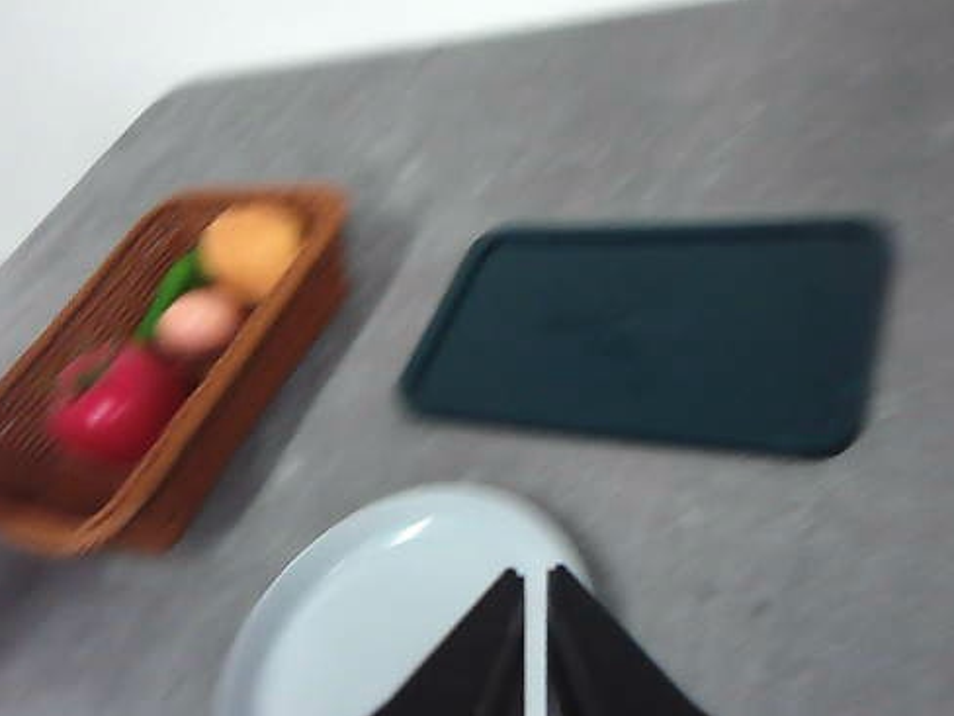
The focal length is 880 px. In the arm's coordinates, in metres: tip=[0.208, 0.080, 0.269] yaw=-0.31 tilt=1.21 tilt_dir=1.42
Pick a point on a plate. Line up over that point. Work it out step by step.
Plate: pixel (380, 636)
Going straight down, the gripper lands: below the image
Error right in the image ~ -0.174 m
Error up in the image ~ 0.157 m
Image right, in the arm's axes = (cos(yaw), sin(yaw)) = (cos(-0.31), sin(-0.31)) = (0.952, -0.305)
Image up, in the arm's axes = (-sin(yaw), cos(yaw)) = (0.305, 0.952)
Move = error right * image right + error up * image up = -0.174 * (0.952, -0.305) + 0.157 * (0.305, 0.952) = (-0.118, 0.203) m
New position = tip + move = (0.208, 0.080) + (-0.118, 0.203) = (0.090, 0.283) m
Length of the move = sqrt((-0.118)**2 + 0.203**2) = 0.235 m
Lined up already (within 0.02 m)? 0.235 >= 0.02, so no
